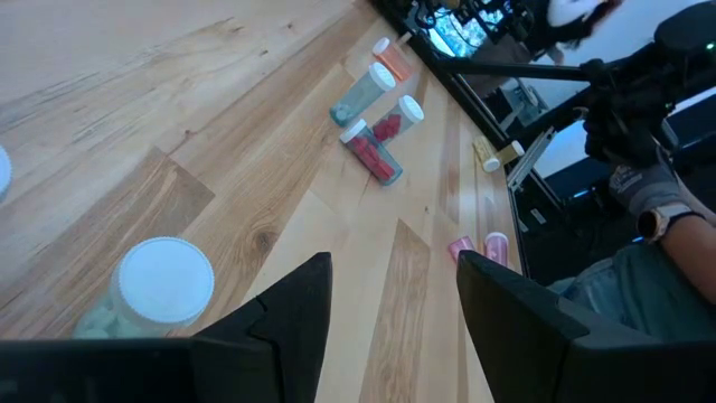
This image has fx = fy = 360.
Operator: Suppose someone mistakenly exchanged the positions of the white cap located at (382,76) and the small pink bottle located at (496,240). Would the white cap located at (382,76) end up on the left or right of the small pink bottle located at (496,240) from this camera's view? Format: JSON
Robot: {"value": "right"}
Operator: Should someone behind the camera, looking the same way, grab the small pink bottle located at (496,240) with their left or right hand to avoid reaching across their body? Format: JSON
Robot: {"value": "right"}
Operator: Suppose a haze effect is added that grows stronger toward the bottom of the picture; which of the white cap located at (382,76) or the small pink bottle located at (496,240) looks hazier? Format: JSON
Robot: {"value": "the small pink bottle"}
